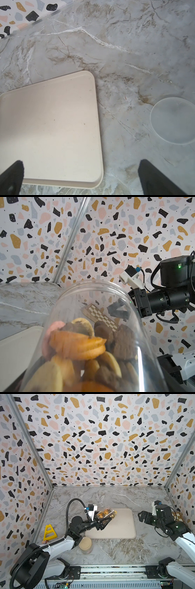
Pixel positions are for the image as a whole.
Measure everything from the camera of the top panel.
Query: Report fingertip-to-translucent round disc at (177, 121) range. A rough figure will do.
Result: 0.23m
